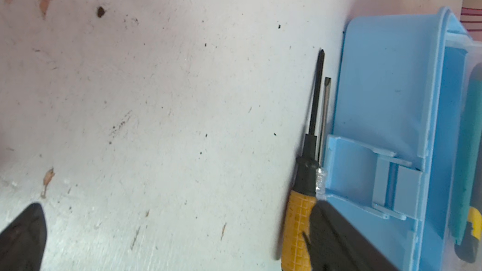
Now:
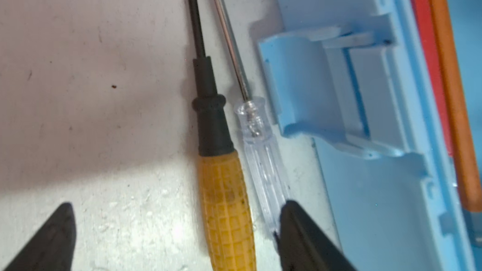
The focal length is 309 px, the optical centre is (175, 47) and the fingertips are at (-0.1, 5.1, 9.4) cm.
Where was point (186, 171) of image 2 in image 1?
[282, 198]
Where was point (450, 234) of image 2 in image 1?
[415, 259]
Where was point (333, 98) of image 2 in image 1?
[370, 183]
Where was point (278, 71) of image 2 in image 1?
[332, 157]
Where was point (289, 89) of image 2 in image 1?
[333, 169]
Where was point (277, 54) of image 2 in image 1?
[335, 147]
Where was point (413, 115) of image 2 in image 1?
[423, 205]
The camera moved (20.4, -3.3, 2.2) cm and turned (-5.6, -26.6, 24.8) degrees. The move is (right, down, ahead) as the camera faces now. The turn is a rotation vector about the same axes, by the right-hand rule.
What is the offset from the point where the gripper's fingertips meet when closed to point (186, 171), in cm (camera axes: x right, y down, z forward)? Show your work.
In image 1: (282, 198)
Lens distortion: small
With the camera's turn undone = (282, 198) rotated by (5.6, 26.6, -24.8) degrees = (555, 98)
Parallax in x = 555 - 186 = 369 px
Pixels from centre = 555 - 175 = 380 px
Depth = (focal length * move right - pixels from centre * move ahead) / parallax = (309 * 20.4 - 380 * 2.2) / 369 = (6303.6 - 836) / 369 = 5467.6 / 369 = 14.8 cm
Right of the camera ≈ 0.6 cm
Down from the camera ≈ 5.6 cm
From the fingertips = (right, down, depth) - fingertips = (0.6, 5.6, 14.8) - (-0.1, 5.1, 9.4) = (0.7, 0.5, 5.4) cm
Between the fingers? no
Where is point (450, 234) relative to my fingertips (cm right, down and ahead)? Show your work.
In image 1: (415, 259)
Lens distortion: small
With the camera's turn undone = (415, 259) rotated by (5.6, 26.6, -24.8) degrees = (943, 126)
Parallax in x = 943 - 450 = 493 px
Pixels from centre = 943 - 175 = 768 px
Depth = (focal length * move right - pixels from centre * move ahead) / parallax = (309 * 20.4 - 768 * 2.2) / 493 = (6303.6 - 1689.6) / 493 = 4614 / 493 = 9.4 cm
Right of the camera ≈ 8.3 cm
Down from the camera ≈ 5.3 cm
From the fingertips = (right, down, depth) - fingertips = (8.3, 5.3, 9.4) - (-0.1, 5.1, 9.4) = (8.4, 0.2, 0.0) cm
Between the fingers? no
